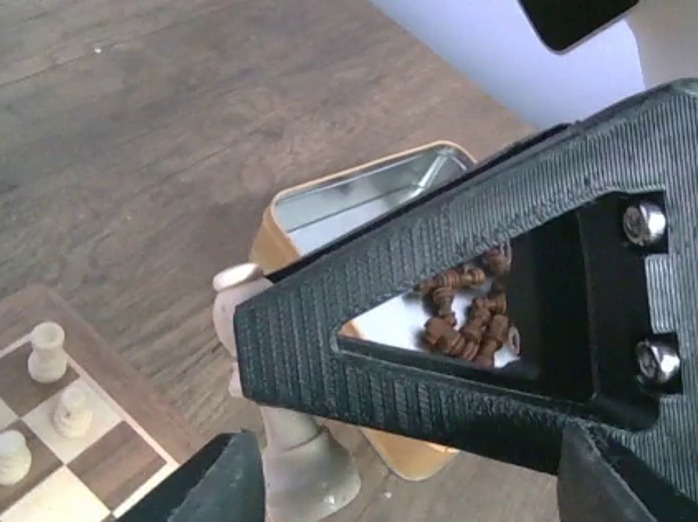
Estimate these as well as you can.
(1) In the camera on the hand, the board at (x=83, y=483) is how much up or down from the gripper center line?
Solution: 14.6 centimetres down.
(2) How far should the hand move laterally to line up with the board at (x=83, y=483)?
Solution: 14.3 centimetres to the left.
